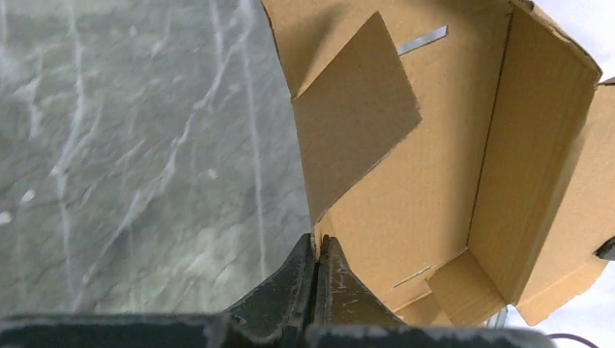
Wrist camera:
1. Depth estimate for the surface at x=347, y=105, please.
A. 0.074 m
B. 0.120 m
B. 0.120 m
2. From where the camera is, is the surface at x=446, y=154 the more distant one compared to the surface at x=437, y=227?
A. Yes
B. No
B. No
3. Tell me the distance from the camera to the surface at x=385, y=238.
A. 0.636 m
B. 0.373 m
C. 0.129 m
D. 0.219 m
D. 0.219 m
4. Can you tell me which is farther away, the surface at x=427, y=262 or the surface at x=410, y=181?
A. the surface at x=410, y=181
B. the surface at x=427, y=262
B. the surface at x=427, y=262
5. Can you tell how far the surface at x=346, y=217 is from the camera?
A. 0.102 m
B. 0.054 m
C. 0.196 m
C. 0.196 m
